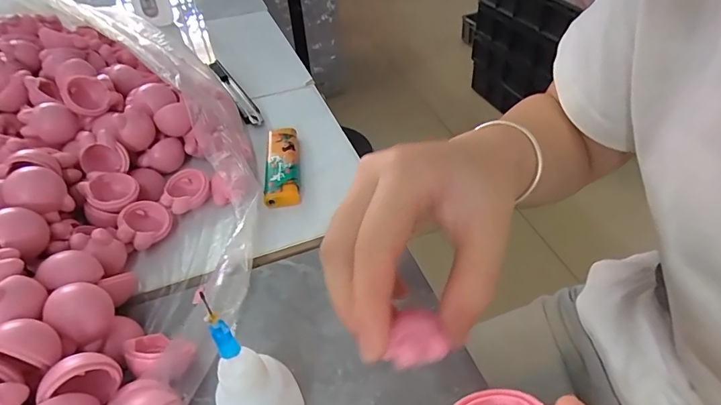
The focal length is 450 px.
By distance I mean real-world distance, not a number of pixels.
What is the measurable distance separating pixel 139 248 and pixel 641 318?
36.3 cm

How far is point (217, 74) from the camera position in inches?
17.05

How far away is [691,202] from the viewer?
246mm

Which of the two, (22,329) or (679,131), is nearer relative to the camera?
(22,329)

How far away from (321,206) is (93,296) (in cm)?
14.1

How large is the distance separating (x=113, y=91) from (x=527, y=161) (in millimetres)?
289

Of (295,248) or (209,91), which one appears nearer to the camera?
(295,248)

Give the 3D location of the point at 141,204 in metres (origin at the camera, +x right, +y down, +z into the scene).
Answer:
(-0.137, 0.001, 0.281)

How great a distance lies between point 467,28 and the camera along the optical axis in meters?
2.25

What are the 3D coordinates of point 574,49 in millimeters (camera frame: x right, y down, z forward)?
(159, -114, 333)

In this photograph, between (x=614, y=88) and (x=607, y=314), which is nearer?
(x=614, y=88)

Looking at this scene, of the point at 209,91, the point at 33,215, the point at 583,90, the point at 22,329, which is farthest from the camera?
the point at 209,91

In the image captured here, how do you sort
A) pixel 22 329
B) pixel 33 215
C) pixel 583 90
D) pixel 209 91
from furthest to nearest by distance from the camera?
pixel 209 91 → pixel 583 90 → pixel 33 215 → pixel 22 329

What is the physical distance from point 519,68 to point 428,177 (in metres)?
1.72

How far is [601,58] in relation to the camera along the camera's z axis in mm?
293

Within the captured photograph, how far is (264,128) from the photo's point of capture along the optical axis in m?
0.36

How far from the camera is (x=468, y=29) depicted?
2.23 meters

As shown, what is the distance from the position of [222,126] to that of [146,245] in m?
0.10

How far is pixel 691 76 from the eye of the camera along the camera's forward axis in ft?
0.77

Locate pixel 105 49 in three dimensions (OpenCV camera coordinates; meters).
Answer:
(-0.219, -0.131, 0.383)

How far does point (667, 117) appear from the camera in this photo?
25.7 centimetres

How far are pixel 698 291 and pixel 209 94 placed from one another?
1.145 feet

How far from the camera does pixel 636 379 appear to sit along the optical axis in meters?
0.32
